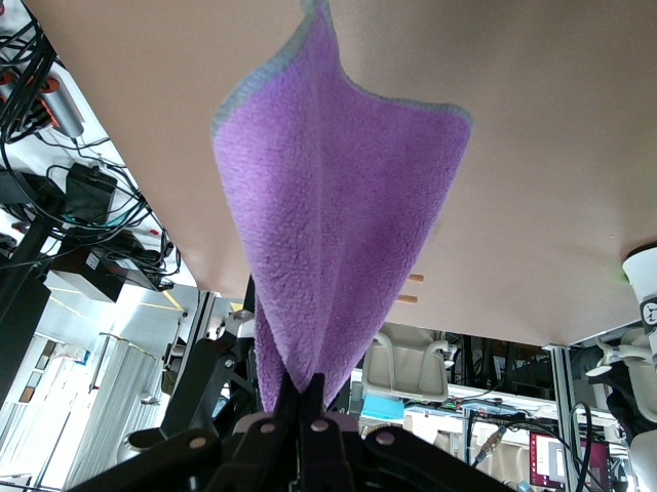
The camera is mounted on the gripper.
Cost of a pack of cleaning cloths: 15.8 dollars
Prompt: Which is nearer in depth, the towel @ <330, 224> or the spot at <298, 89>?
Response: Looks like the spot at <298, 89>.

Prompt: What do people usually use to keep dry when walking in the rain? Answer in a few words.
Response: An umbrella or raincoat

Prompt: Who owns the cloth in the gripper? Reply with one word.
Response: Unknown

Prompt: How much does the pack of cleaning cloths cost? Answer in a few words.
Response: 15.8 dollars

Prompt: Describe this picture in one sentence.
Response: A black gripper holds a purple cloth with a grey-blue edge against a plain beige-brown surface, with cables, equipment and pale plastic bins around it.

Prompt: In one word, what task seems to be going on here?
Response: Folding

